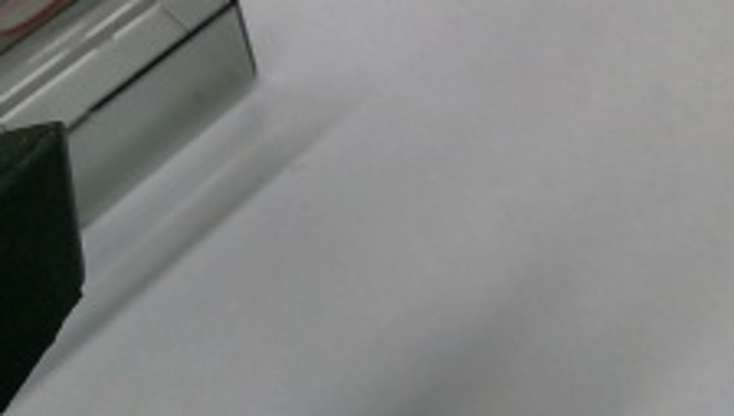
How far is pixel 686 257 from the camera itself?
0.184 metres

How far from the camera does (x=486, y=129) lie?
0.651 feet

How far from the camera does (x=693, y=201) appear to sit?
189 millimetres

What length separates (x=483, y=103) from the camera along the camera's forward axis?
20.1 cm

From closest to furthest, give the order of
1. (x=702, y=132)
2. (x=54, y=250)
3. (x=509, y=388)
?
(x=54, y=250)
(x=509, y=388)
(x=702, y=132)

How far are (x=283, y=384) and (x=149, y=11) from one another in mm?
118

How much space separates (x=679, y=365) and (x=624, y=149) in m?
0.058

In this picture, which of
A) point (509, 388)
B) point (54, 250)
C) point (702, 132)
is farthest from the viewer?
point (702, 132)

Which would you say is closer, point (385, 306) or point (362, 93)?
point (385, 306)

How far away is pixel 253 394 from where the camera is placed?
0.176 meters

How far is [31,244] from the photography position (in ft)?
0.260

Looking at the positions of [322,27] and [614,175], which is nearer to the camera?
[614,175]

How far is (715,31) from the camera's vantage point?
8.14 inches

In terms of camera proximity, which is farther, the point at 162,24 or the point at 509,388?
the point at 162,24

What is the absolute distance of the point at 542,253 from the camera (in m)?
0.185

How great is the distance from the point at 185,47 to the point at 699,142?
0.139m

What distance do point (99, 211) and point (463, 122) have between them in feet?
0.337

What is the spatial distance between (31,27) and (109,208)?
6.6 centimetres

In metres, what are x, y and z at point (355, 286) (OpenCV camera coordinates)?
(-0.003, 0.020, 0.184)

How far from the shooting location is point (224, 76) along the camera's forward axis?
0.626 ft

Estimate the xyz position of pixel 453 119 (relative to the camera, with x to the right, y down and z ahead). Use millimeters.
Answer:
(25, -25, 200)

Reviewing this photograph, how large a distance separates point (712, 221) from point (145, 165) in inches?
6.02

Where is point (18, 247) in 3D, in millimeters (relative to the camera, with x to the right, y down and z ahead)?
(-37, 4, 77)
